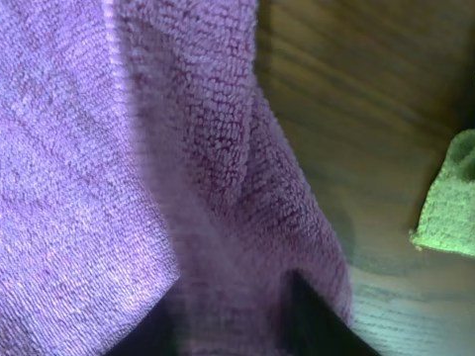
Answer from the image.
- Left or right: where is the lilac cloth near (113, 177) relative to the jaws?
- left
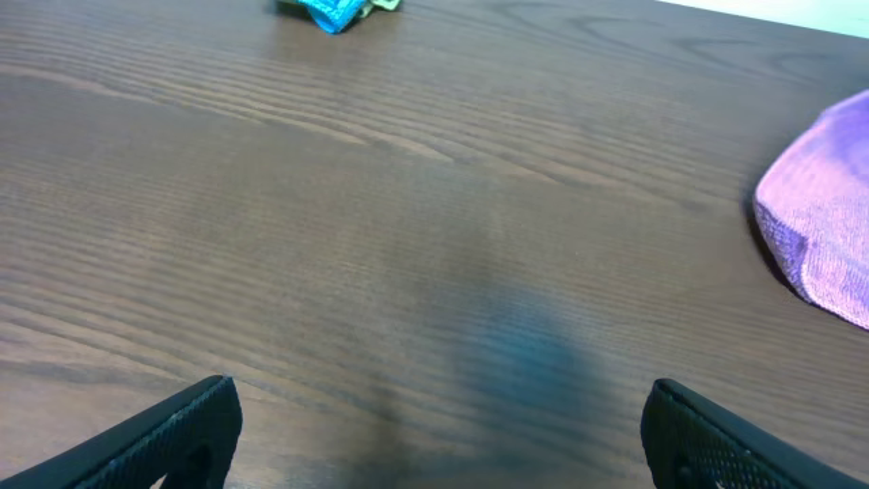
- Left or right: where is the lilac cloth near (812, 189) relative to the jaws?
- right
